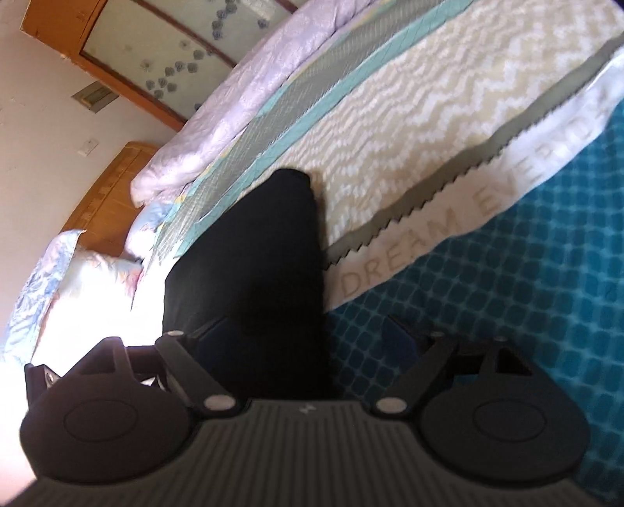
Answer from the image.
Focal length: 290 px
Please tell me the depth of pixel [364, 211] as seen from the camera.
24.3 centimetres
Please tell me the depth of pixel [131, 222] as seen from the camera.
138.8 centimetres
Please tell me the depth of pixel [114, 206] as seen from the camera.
137.1 centimetres
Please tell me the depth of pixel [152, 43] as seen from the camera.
158.7 centimetres
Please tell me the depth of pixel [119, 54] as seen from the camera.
158.3 centimetres
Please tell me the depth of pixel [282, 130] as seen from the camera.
55.0 centimetres
